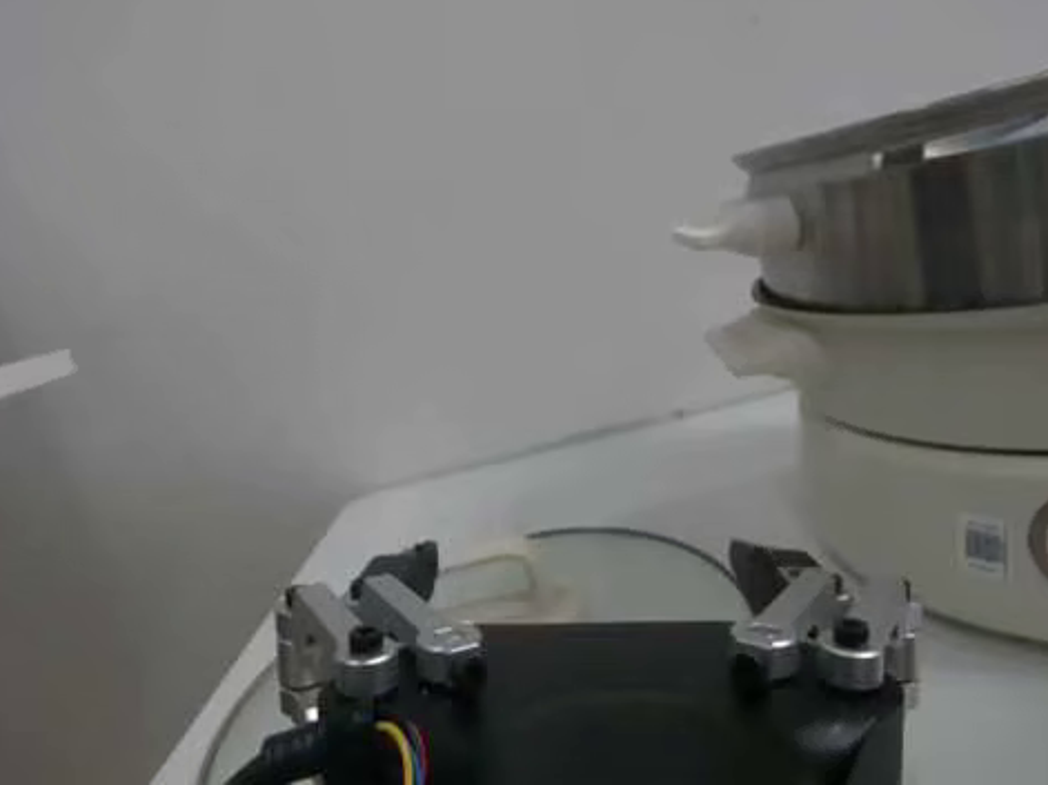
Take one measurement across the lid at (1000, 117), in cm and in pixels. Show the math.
True size ~ 1.8 cm
Endpoints: (992, 87), (1007, 141)
Size in pixels = sqrt((1007 - 992)**2 + (141 - 87)**2) = 56 px
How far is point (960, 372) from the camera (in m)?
0.27
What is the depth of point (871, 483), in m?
0.32
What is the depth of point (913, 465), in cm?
29.6
